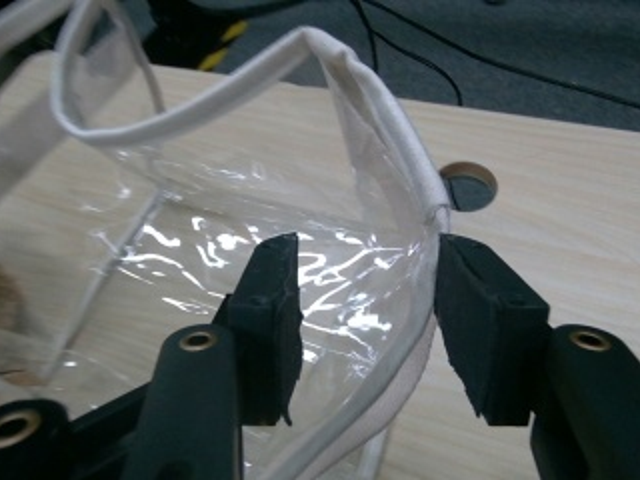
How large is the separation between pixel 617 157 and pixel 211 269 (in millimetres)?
328

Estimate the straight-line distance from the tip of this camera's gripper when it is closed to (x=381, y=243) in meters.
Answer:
0.215

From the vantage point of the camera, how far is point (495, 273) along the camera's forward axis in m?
0.082

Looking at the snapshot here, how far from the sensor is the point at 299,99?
42.7cm

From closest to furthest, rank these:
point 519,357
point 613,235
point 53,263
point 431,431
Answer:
point 519,357 < point 431,431 < point 613,235 < point 53,263

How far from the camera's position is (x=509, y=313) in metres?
0.071

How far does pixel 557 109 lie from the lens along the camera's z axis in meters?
1.173

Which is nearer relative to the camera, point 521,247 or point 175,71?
point 521,247

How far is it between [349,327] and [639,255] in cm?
20.3

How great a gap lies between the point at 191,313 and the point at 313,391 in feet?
0.364

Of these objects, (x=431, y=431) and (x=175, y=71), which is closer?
(x=431, y=431)

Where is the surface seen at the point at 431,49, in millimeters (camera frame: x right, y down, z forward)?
(358, -615, 1383)

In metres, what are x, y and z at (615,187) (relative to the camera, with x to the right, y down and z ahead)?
(0.220, -0.040, 0.317)

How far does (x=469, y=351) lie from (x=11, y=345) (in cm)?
37.3

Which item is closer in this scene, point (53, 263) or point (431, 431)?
point (431, 431)

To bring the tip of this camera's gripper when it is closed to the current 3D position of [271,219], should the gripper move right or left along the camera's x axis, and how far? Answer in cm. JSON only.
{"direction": "left", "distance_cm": 5.2}

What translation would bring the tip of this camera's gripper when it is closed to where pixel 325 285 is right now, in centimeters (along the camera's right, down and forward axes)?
(-0.8, 2.6, 20.4)

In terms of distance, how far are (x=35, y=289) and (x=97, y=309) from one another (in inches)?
2.61

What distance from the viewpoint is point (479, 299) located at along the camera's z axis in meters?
0.078

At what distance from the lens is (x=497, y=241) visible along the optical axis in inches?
12.29

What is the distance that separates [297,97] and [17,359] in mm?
324

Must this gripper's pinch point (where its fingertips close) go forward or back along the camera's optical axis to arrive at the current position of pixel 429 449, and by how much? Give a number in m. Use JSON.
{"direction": "forward", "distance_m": 0.140}

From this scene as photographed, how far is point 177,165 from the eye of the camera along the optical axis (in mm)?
408

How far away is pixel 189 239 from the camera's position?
1.189ft

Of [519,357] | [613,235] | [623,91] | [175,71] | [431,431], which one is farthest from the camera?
[623,91]

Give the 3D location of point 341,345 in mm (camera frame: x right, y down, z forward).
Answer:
(14, 70, 292)

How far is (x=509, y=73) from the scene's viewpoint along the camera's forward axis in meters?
1.272
